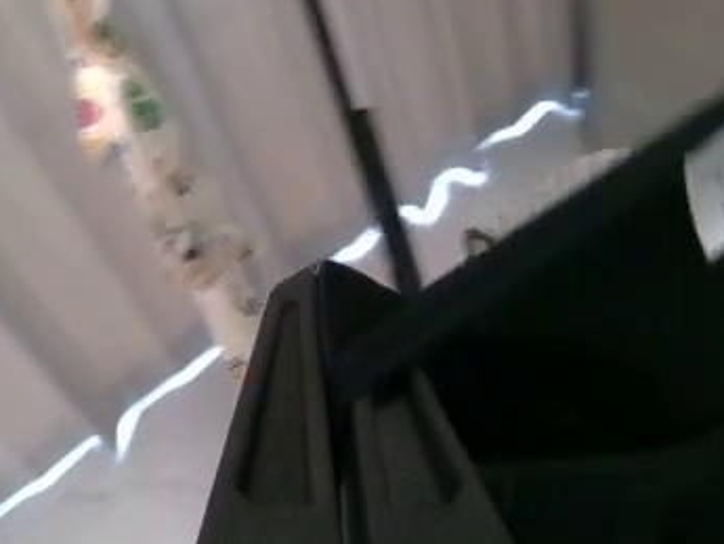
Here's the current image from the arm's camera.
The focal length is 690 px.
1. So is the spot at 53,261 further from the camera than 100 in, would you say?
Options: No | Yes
No
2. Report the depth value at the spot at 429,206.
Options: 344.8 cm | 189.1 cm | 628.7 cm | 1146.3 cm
189.1 cm
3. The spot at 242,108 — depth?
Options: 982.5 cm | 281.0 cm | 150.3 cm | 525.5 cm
150.3 cm
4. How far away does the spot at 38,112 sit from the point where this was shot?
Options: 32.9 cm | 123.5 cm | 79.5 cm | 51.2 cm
123.5 cm
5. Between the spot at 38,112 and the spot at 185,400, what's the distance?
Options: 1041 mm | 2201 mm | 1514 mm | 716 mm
716 mm
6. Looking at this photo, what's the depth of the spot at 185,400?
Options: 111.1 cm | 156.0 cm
156.0 cm
